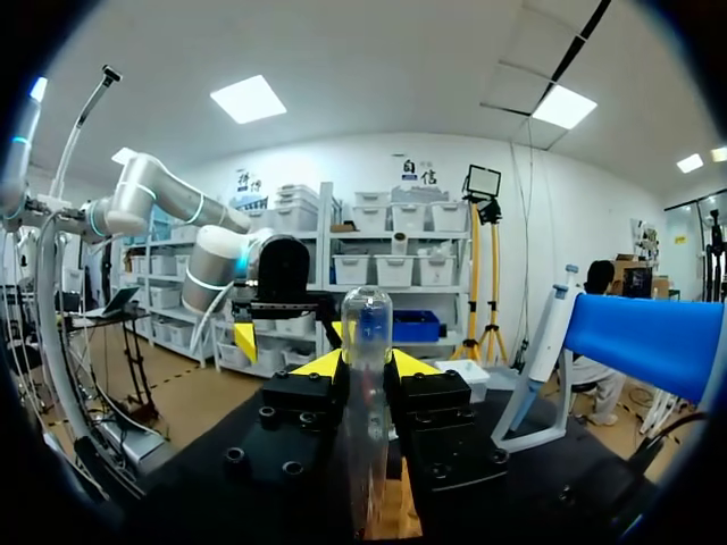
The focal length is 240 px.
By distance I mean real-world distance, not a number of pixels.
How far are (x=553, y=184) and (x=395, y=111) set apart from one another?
2.085 metres

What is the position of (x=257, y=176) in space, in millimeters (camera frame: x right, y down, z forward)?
(-1367, -1089, 2594)

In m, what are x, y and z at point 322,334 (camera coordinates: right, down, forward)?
(-0.367, 0.553, 1.830)

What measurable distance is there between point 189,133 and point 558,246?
460.3 cm

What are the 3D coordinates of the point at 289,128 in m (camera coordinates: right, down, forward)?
(-0.894, -1.538, 2.297)

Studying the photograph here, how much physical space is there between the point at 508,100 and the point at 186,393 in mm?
3864

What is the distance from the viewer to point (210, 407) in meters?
1.297

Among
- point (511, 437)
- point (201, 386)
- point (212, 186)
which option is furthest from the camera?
point (212, 186)

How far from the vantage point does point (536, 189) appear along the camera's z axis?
2.203m

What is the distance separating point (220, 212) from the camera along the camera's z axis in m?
0.628

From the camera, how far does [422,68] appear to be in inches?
54.60

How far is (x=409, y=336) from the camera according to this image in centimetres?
171.3

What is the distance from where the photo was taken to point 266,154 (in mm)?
2601

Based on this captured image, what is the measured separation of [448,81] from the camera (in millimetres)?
1491

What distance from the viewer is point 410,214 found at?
1856 mm

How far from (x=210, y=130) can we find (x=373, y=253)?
2411mm

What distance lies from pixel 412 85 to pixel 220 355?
3157 millimetres

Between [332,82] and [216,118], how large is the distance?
136.5 cm

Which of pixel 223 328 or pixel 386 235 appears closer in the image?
pixel 386 235

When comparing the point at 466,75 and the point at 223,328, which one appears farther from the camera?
the point at 223,328

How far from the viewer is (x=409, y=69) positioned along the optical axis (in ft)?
4.661

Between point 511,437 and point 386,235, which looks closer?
point 511,437

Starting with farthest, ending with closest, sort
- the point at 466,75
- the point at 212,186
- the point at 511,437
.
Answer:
the point at 212,186 → the point at 466,75 → the point at 511,437
